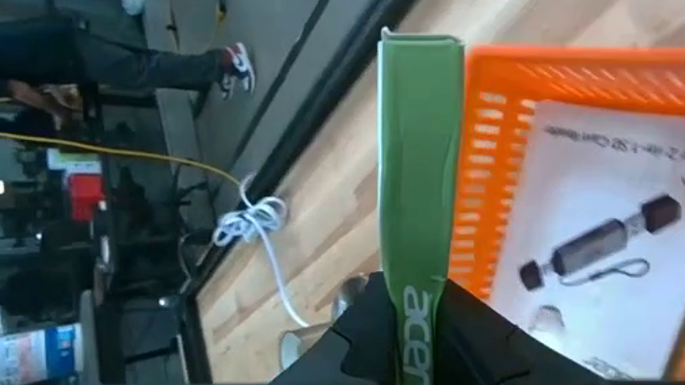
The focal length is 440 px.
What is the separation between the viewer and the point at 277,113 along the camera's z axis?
245.9cm

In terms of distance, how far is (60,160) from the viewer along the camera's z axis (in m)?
2.43

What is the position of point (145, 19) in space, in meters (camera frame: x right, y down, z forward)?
(-1.821, -1.606, 4.307)

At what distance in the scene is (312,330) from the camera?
0.30 meters

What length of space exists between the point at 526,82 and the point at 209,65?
3339 millimetres

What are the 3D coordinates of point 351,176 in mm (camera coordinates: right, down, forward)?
(9, -13, 366)

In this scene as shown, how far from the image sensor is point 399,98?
7.8cm

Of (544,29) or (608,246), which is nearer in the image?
(608,246)

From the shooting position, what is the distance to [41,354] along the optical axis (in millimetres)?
970

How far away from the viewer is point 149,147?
3.70 m

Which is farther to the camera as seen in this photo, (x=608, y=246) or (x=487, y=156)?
(x=487, y=156)

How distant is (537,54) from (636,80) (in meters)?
0.03

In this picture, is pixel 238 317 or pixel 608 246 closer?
pixel 608 246

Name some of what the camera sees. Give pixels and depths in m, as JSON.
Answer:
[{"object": "orange basket", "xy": [596, 79], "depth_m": 0.157}, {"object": "white printed label card", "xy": [624, 227], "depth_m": 0.170}, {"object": "flat green-edged package", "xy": [417, 172], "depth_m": 0.081}]

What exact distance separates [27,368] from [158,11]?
384.3 centimetres

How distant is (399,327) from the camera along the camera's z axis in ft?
0.28

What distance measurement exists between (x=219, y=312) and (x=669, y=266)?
2.057 feet

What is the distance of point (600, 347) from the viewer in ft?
0.59
